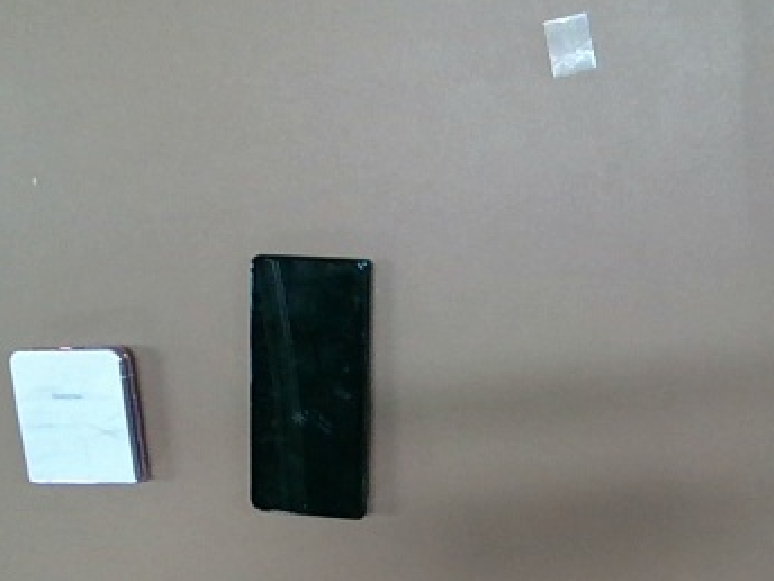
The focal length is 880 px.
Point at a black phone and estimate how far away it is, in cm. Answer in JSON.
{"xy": [311, 305], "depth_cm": 51.5}
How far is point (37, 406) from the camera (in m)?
0.542
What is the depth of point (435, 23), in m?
0.480
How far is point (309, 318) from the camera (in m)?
0.517
